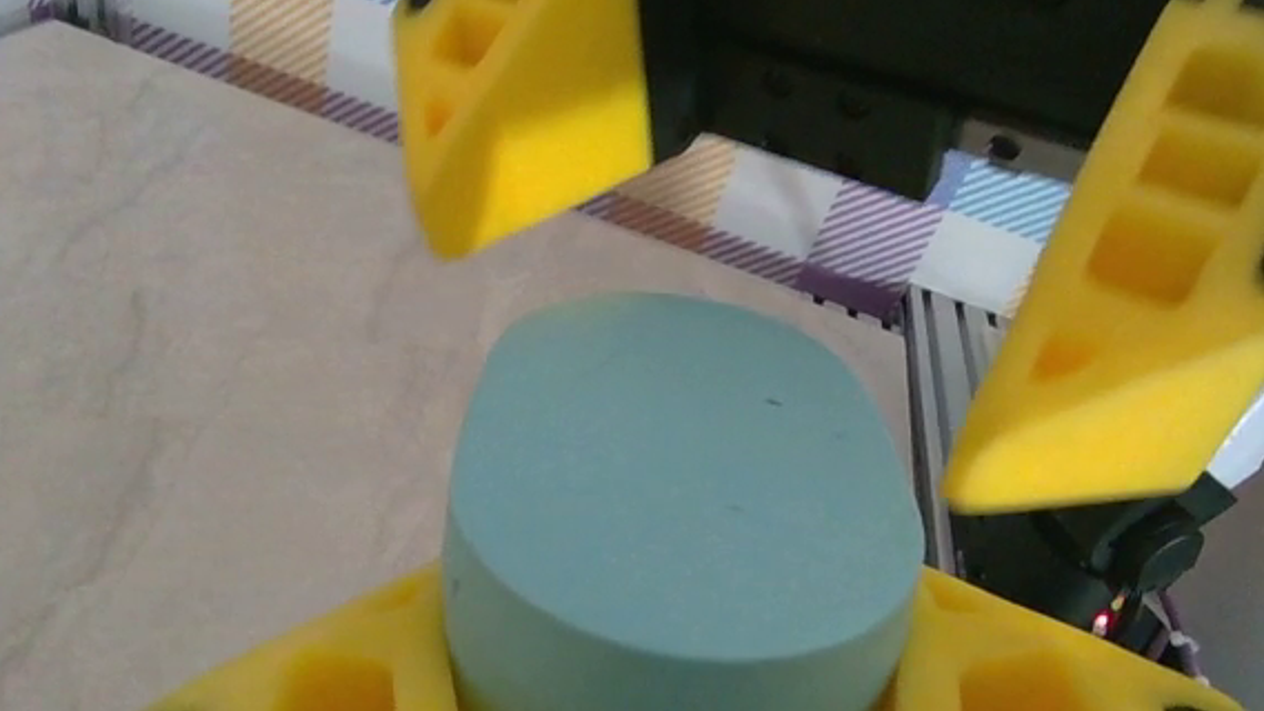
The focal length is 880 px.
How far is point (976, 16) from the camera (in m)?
0.140
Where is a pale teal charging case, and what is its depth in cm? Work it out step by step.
Position in the image: (685, 541)
Edge pixels: (445, 556), (920, 556)
Size in the image = 920 - 445 = 475 px
Physical size: about 3.5 cm
Depth = focal length * physical size / size in the image = 880 * 3.5 / 475 = 6.5 cm
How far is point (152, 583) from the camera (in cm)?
35.1
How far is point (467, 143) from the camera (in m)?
0.123
